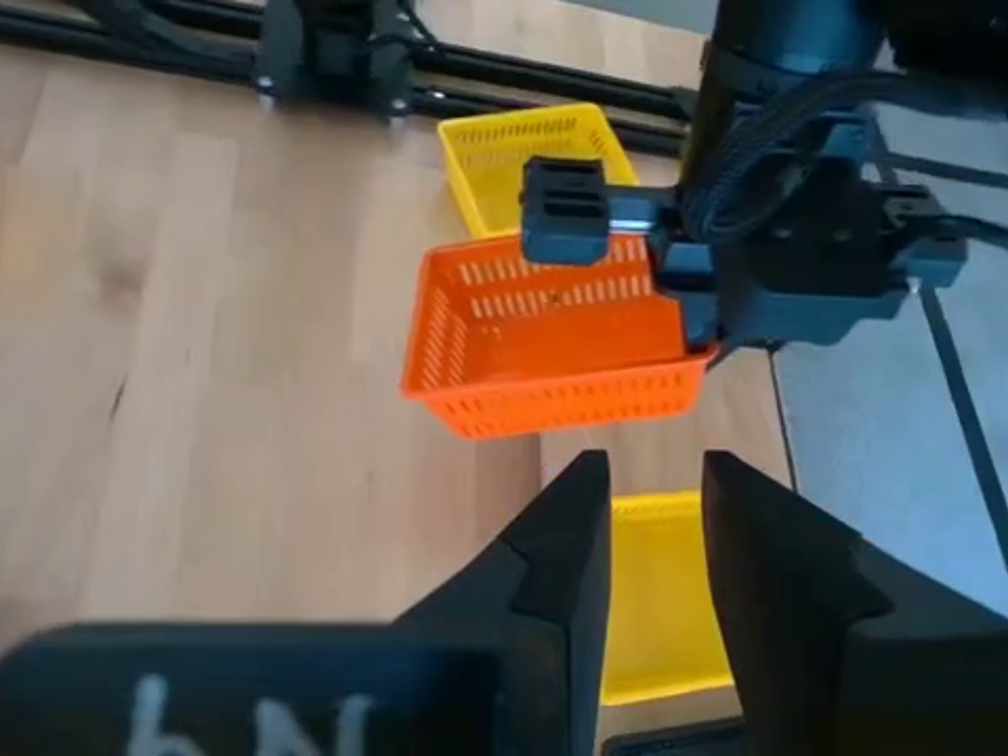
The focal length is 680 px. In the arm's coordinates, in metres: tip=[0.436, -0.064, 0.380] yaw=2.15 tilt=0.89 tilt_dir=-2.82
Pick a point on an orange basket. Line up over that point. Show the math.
Orange basket: pixel (547, 343)
Spot straight below the gripper: (410, 678)
Error right in the picture ≈ 0.043 m
Error up in the picture ≈ 0.169 m
Picture right, in the arm's axes = (cos(yaw), sin(yaw)) = (cos(2.15), sin(2.15)) = (-0.547, 0.837)
Picture up, in the arm's axes = (-sin(yaw), cos(yaw)) = (-0.837, -0.547)
Move = error right × picture right + error up × picture up = 0.043 × (-0.547, 0.837) + 0.169 × (-0.837, -0.547) = (-0.165, -0.056) m
New position = tip + move = (0.436, -0.064) + (-0.165, -0.056) = (0.271, -0.120) m
Length of the move = √((-0.165)² + (-0.056)²) = 0.174 m
Already lined up (within 0.02 m)? 0.174 ≥ 0.02, so no
